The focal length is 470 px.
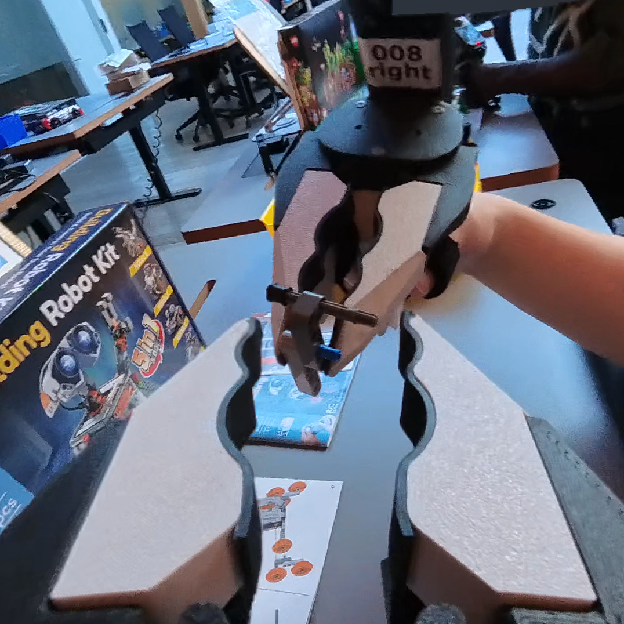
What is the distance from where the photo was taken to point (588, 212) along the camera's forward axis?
652 millimetres

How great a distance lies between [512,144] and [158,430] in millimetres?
1008

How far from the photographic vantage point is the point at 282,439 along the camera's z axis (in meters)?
0.460

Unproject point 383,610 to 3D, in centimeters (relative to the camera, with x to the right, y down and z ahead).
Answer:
(5.1, 21.3, 30.8)

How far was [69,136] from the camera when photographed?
2.309 metres

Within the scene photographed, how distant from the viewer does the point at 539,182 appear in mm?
835

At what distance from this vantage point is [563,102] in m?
1.073

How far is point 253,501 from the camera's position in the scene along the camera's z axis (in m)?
0.074

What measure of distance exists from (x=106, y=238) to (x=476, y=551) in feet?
1.422

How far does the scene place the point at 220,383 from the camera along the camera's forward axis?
103 millimetres

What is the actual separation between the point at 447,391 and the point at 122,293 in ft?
1.308

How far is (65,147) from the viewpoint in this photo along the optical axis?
2.412 meters

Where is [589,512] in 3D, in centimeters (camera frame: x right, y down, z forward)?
(4.4, 3.2, 6.8)

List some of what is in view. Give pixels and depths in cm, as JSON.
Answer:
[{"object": "bare forearm", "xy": [620, 305], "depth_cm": 31.4}]
